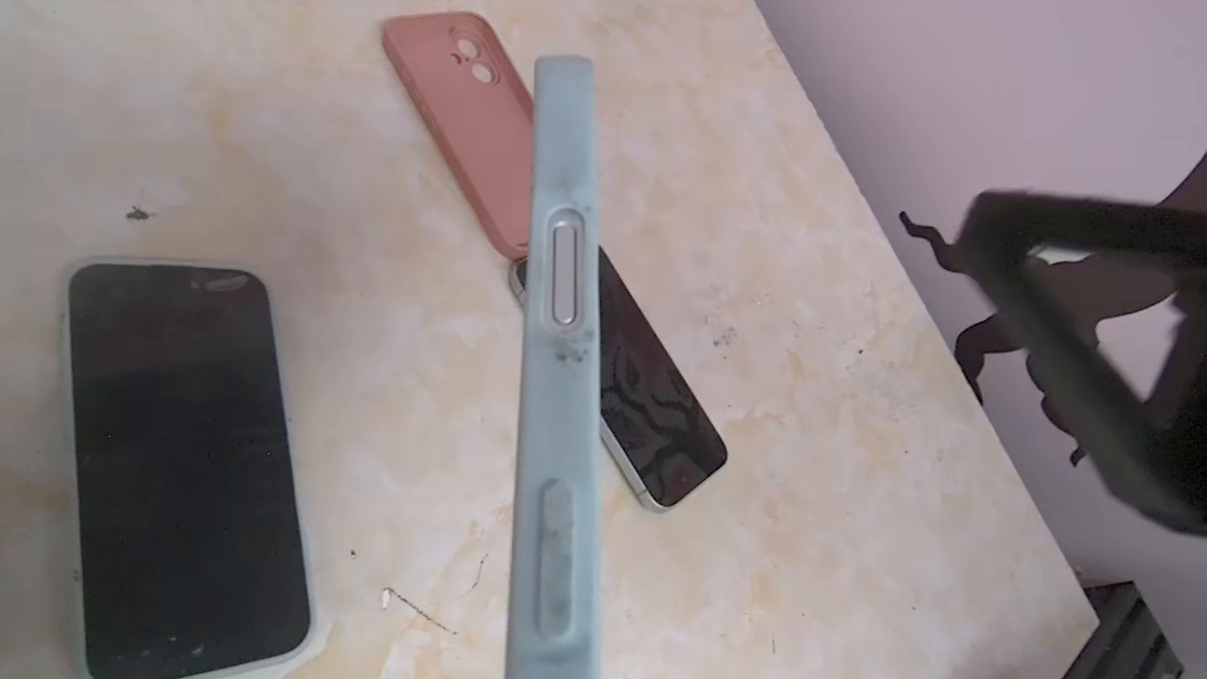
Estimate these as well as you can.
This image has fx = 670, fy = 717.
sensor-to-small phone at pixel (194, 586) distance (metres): 0.232
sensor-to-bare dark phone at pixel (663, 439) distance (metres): 0.364
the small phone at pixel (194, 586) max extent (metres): 0.148
